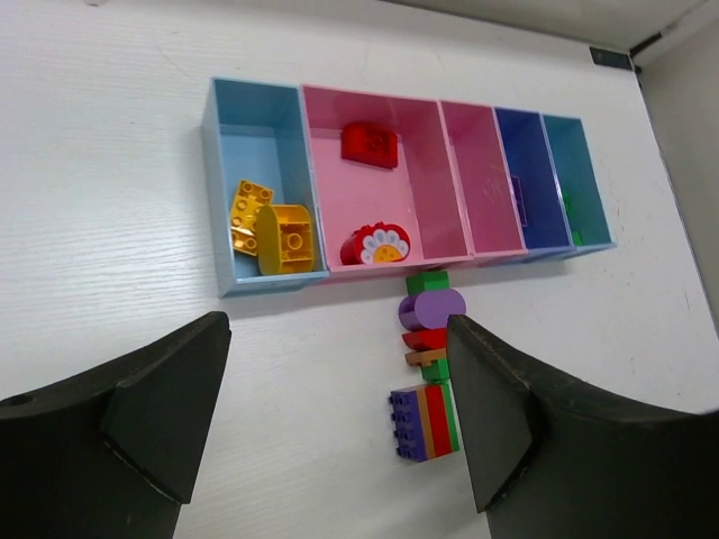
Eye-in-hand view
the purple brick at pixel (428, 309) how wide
Close to 38 mm.
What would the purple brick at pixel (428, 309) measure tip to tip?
I'd put the purple brick at pixel (428, 309) at 70 mm.
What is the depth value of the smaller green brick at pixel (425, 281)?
Approximately 442 mm.
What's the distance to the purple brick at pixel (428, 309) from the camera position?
Roughly 437 mm.
